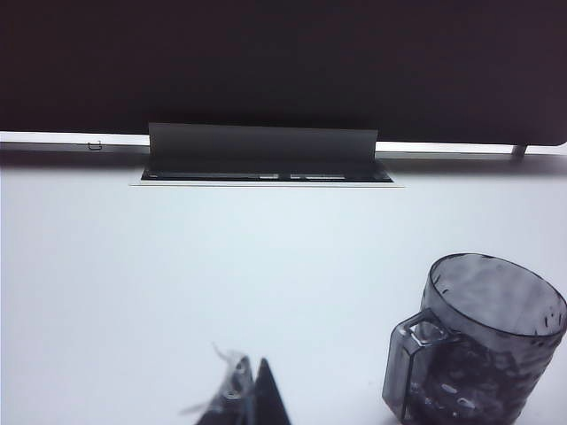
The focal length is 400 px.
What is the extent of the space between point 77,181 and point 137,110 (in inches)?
5.64

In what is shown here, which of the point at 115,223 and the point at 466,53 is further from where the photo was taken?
the point at 466,53

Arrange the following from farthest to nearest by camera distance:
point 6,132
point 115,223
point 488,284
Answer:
point 6,132
point 115,223
point 488,284

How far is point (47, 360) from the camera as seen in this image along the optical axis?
28.1 centimetres

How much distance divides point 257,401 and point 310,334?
0.250 metres

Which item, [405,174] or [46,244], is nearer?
[46,244]

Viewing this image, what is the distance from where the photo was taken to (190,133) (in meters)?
0.606

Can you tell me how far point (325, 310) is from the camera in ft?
1.146

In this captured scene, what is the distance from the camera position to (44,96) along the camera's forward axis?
575mm

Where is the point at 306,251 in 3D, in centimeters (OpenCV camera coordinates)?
(1.6, 4.1, 42.7)

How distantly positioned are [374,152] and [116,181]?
397 millimetres

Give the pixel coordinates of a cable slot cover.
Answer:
(260,147)

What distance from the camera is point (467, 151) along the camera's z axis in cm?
76.3

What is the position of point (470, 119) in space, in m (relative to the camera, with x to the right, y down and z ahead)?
(0.311, -0.164, 0.700)

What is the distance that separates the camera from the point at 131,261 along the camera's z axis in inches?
15.29

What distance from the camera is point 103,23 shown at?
54.2 cm

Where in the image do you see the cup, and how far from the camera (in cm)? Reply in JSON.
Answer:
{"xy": [478, 342], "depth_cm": 21.2}

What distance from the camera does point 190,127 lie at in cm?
60.2

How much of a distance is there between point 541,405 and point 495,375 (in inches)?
4.02
